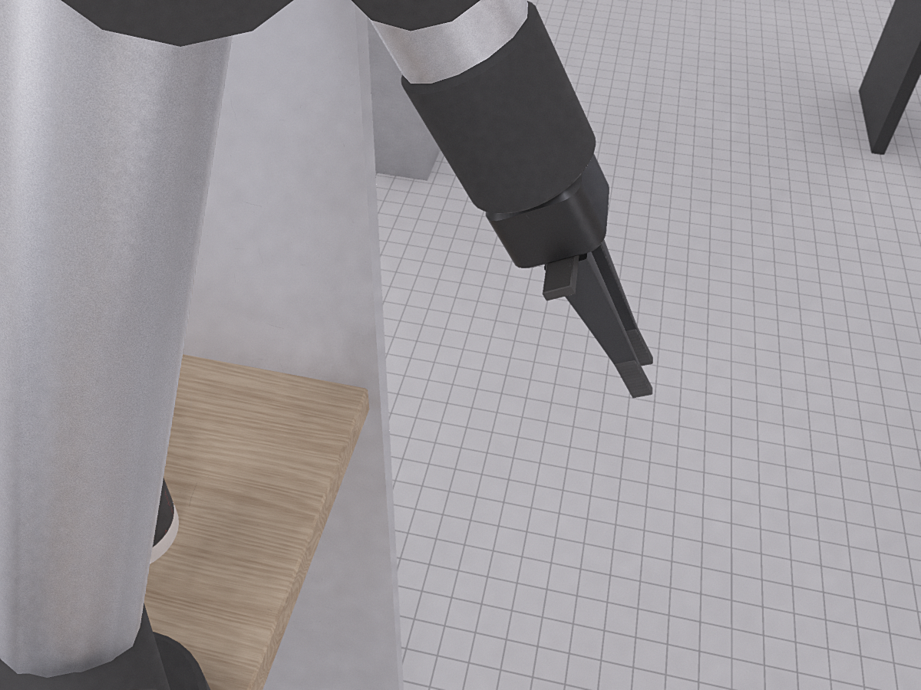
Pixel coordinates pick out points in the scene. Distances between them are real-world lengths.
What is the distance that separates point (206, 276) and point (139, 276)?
39.1 cm

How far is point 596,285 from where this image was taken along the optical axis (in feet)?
1.42

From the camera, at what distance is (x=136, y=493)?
1.052 ft

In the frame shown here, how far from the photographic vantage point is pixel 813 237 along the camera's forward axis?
2.09 m

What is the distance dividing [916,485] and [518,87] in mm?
1532

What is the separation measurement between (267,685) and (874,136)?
2.09 meters

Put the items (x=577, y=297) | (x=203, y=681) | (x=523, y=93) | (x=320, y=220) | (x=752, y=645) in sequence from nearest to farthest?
1. (x=523, y=93)
2. (x=577, y=297)
3. (x=203, y=681)
4. (x=320, y=220)
5. (x=752, y=645)

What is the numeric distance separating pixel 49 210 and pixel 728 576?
55.46 inches

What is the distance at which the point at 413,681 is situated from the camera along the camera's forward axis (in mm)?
1311

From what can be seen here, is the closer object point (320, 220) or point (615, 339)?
point (615, 339)

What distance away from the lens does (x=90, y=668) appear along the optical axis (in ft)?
1.24

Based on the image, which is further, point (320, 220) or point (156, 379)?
point (320, 220)

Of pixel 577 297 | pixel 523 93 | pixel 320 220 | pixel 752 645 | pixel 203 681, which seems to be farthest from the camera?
pixel 752 645

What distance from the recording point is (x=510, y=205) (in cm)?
38.8

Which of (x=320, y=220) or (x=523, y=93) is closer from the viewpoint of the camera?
(x=523, y=93)

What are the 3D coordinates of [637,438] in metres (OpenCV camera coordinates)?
(0.342, 0.180, 1.648)

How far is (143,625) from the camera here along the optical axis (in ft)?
1.38

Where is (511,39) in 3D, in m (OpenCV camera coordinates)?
(0.021, -0.124, 0.345)

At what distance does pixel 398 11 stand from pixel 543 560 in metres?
1.26

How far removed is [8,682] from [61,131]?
27.4cm

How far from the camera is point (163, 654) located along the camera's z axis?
49.7cm

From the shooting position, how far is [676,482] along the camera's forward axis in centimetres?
157.9

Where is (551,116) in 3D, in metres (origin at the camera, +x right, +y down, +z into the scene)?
(0.039, -0.098, 0.365)
